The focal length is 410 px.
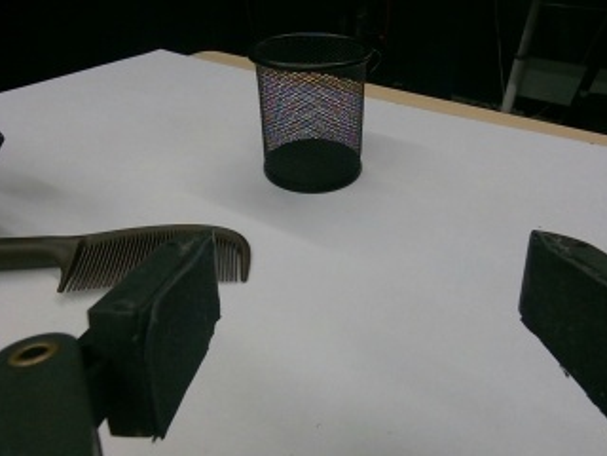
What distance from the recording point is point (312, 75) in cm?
26.6

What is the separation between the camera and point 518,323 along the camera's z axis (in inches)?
8.48

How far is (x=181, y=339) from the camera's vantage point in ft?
0.25

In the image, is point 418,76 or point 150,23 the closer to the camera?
point 150,23

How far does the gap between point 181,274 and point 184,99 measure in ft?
1.47

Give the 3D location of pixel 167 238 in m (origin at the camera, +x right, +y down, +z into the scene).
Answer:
(-0.088, 0.007, 0.275)

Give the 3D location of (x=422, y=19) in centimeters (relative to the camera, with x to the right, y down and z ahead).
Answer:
(52.4, -91.6, 177.5)

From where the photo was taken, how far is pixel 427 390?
18.9 centimetres

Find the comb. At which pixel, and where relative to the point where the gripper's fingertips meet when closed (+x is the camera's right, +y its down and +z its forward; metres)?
(124, 249), offset (-0.128, 0.005, 0.152)

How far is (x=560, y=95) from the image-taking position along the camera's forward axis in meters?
1.44

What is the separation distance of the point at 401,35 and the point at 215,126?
178.1cm

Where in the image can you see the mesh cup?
(312,114)

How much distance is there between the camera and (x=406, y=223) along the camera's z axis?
0.29 m

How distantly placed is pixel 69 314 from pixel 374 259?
179 mm

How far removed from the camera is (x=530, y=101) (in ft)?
5.49

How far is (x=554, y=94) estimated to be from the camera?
1444 millimetres

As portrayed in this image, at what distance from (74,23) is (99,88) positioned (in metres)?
0.95

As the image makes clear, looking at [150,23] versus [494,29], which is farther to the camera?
[494,29]

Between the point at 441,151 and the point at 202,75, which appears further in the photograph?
the point at 202,75
